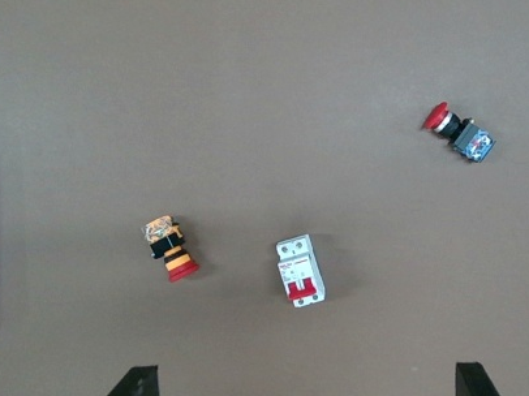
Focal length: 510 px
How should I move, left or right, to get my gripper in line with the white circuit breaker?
Left

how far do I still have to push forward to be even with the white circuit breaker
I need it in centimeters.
Approximately 39.4 centimeters

